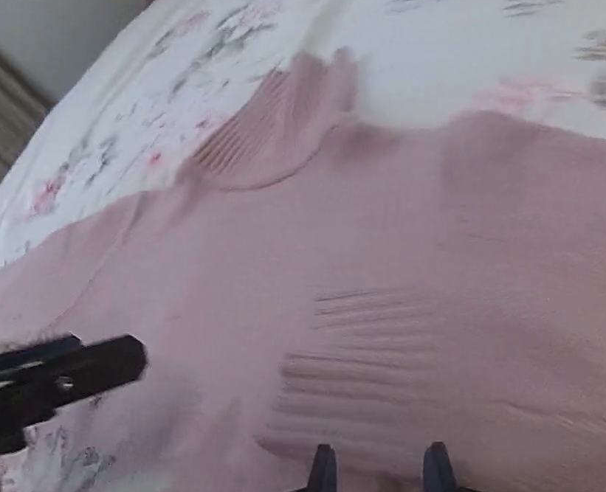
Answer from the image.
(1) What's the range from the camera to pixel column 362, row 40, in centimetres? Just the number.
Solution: 42.8
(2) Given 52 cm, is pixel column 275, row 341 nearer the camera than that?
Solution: yes
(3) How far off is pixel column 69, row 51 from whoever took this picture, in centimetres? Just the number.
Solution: 140.7
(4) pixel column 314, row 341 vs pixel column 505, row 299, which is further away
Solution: pixel column 314, row 341
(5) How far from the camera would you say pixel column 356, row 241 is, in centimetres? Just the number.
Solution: 24.6
